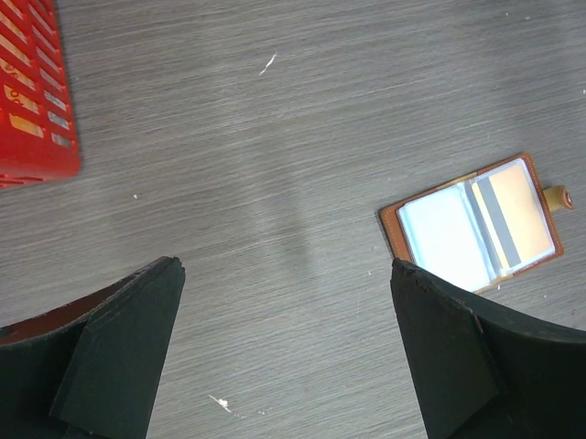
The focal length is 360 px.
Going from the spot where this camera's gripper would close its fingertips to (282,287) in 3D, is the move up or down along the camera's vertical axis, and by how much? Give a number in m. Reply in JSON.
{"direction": "down", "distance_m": 0.038}

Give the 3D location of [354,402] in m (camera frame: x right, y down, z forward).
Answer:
(0.054, 0.160, 0.315)

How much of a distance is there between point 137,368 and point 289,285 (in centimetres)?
20.9

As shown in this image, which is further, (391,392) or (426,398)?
(391,392)

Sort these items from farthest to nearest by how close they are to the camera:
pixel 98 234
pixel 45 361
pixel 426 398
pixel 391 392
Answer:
pixel 391 392
pixel 98 234
pixel 426 398
pixel 45 361

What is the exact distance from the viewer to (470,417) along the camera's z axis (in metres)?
0.084

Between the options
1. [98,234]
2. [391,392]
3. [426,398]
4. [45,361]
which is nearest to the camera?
[45,361]

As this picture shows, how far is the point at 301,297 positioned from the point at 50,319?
0.241 m

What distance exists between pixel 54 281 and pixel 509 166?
403 millimetres

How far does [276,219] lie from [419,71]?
0.189 m

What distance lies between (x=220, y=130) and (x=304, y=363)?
21.2 centimetres

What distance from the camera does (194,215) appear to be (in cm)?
30.0

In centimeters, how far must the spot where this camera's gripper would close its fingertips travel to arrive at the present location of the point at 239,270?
16.2

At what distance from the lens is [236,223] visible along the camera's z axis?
0.304 metres

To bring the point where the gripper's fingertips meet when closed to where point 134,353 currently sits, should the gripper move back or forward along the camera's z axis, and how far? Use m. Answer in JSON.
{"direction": "back", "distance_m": 0.047}

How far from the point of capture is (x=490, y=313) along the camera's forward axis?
3.36 inches

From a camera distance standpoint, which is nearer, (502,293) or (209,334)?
(209,334)

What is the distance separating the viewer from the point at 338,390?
31.3 centimetres

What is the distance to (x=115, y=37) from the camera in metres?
0.294

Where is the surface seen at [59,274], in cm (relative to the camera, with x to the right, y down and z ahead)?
(-18.8, 4.3, 28.6)

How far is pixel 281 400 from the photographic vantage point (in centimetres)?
30.7

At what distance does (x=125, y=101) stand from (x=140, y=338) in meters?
0.249

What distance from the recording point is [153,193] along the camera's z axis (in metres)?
0.296

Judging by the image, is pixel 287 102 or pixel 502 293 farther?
pixel 502 293

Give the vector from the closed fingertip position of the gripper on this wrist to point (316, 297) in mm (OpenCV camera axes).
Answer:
(23, 48, 162)

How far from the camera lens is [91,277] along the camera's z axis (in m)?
0.289

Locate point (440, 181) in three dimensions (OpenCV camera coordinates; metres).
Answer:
(0.134, -0.037, 0.328)
